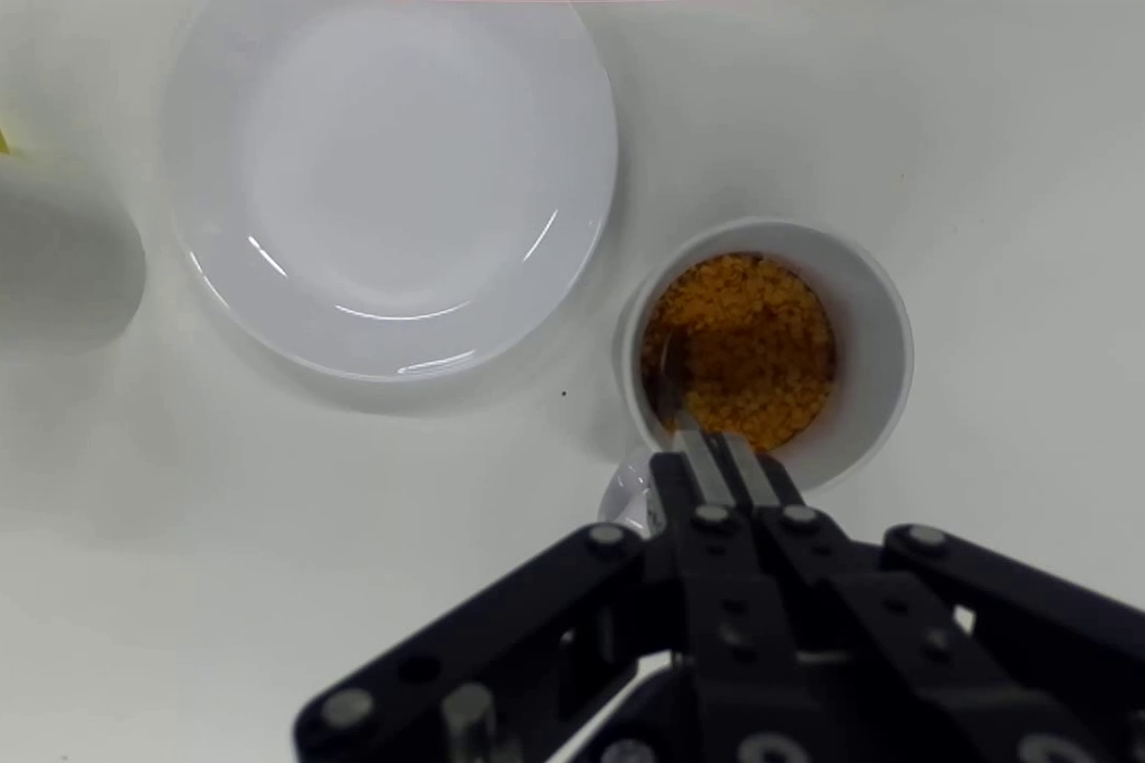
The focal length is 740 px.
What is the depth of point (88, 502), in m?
0.334
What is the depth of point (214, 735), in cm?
34.0
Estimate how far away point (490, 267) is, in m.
0.321
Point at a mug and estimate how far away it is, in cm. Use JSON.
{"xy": [13, 262], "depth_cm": 25.1}
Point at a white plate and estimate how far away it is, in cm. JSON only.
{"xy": [389, 142], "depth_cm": 31.8}
